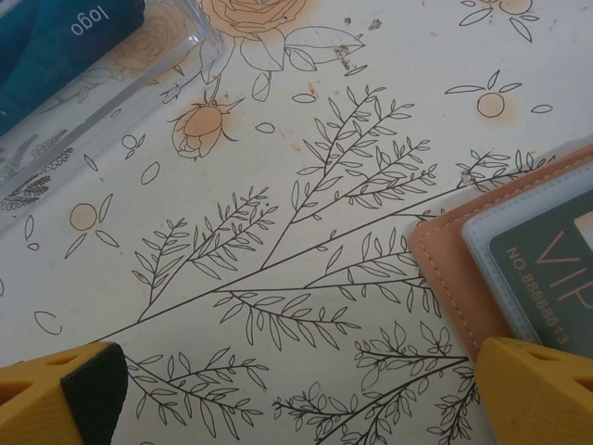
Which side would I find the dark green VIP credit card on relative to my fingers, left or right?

Right, I think.

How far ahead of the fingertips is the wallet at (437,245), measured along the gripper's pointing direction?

Around 21 mm to go.

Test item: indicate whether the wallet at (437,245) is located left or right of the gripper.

Right!

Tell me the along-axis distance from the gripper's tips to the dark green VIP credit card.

Approx. 11 mm.

